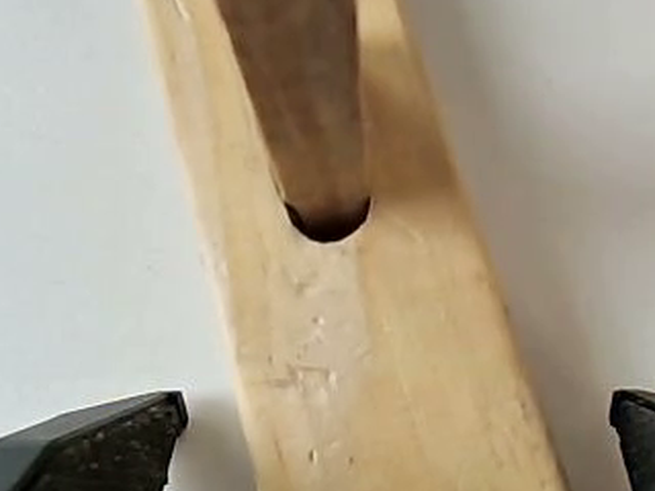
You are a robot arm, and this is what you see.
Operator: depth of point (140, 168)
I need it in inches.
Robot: 4.7 in
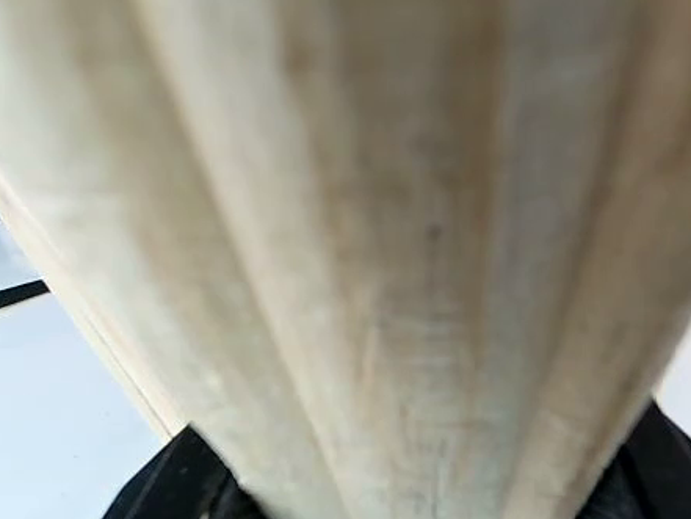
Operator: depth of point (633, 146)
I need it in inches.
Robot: 1.4 in
